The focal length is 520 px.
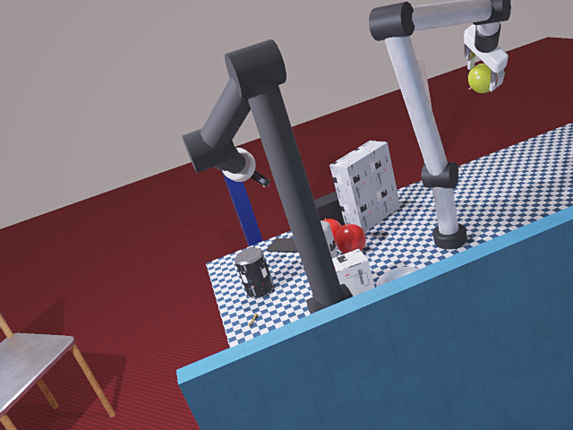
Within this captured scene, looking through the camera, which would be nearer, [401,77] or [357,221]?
[401,77]

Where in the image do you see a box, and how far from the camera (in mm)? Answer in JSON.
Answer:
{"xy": [365, 184], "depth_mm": 1427}

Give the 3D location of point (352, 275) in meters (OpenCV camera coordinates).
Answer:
(0.148, 0.136, 1.169)

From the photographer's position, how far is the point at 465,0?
41.62 inches

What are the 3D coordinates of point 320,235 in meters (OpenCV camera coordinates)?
(0.056, 0.034, 0.869)

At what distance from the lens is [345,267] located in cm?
116.2

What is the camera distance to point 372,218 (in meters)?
1.469

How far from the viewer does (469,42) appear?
4.171 ft

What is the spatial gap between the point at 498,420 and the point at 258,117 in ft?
1.707

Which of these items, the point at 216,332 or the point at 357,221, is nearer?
the point at 357,221

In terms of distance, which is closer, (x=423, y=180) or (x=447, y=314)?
(x=447, y=314)

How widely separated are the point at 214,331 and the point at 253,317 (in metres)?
1.678

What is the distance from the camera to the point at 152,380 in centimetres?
262.1

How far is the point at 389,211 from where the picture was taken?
1510mm

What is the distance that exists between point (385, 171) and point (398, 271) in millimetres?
370

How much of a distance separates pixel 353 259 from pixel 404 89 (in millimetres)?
388

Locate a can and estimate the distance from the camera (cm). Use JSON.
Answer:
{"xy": [254, 272], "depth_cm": 127.9}

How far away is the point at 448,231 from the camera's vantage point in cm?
126.2

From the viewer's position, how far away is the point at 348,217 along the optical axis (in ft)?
4.812
